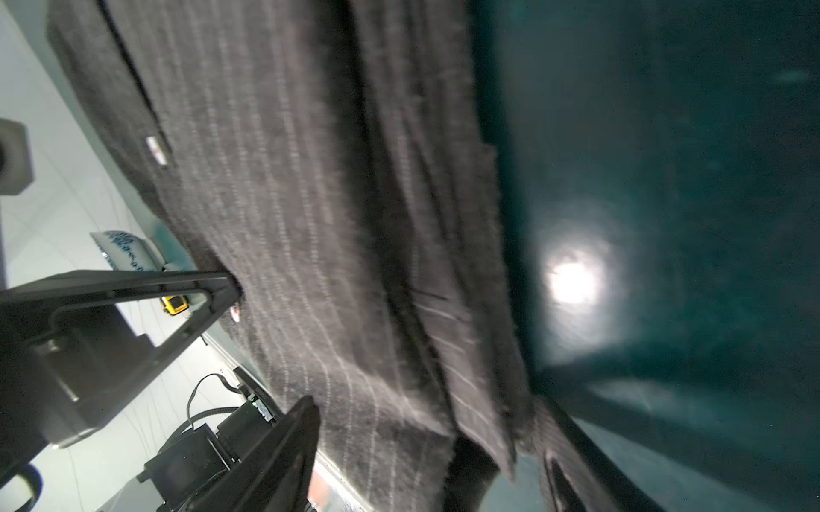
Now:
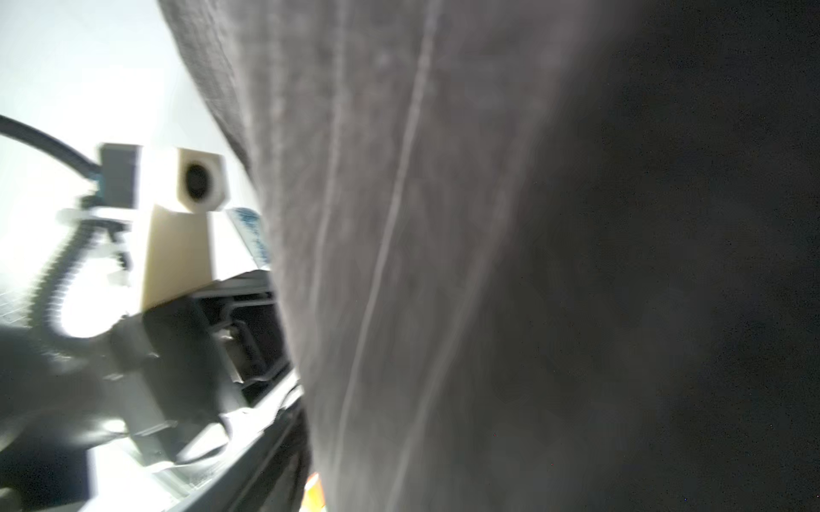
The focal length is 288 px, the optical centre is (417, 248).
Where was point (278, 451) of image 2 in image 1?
on the gripper
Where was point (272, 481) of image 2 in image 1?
on the gripper
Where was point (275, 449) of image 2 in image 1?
on the gripper
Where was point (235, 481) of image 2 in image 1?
on the gripper
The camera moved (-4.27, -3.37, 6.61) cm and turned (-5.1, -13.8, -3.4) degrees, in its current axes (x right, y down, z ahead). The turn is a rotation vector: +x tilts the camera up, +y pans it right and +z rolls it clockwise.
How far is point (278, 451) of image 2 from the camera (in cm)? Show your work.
Same point in image 1: it moves with the camera, so can't triangulate
Depth by eye: about 7.4 cm
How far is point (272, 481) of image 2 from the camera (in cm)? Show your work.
Same point in image 1: it moves with the camera, so can't triangulate
Depth by eye: about 7.2 cm
